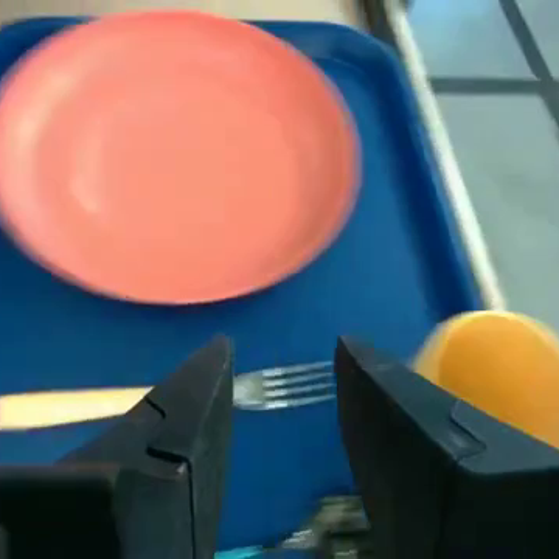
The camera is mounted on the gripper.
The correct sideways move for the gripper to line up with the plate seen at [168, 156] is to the left.
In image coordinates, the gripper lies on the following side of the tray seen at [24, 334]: right.
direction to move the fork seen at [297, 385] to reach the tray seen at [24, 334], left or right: left
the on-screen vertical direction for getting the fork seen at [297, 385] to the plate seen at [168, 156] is up
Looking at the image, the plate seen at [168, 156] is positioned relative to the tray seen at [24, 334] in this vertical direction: up.
